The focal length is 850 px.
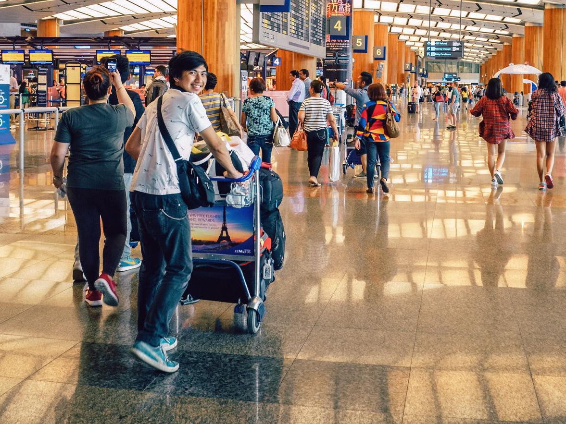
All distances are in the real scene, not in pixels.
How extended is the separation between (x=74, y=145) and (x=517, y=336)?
2576 millimetres

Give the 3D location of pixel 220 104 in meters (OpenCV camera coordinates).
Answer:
(-0.53, -0.91, 7.21)

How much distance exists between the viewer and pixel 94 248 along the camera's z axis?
4906 mm

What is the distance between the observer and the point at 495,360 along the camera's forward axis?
13.1 ft

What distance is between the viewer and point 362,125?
1048cm

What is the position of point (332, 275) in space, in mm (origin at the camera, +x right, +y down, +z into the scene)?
(334, 429, 5790)

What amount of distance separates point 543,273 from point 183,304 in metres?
2.64

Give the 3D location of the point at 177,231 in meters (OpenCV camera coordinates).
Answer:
(-0.47, 0.09, 3.75)

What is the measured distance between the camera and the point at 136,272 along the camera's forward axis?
580cm

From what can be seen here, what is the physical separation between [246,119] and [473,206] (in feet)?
9.74

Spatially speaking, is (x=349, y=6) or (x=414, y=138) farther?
(x=349, y=6)

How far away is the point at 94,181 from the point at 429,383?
2190mm

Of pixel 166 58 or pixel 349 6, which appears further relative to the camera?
pixel 166 58

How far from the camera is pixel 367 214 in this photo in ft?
28.4

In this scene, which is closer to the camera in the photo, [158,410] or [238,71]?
[158,410]

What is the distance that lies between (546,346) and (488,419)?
109cm

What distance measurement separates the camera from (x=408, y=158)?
15569mm

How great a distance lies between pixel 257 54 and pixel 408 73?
4227cm

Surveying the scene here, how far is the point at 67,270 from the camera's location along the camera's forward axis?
19.1 ft

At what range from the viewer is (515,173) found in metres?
13.1

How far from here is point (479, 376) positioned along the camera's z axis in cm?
377

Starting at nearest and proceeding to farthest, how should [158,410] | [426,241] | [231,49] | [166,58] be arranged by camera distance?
[158,410]
[426,241]
[231,49]
[166,58]

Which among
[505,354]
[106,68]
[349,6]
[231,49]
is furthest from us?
[349,6]
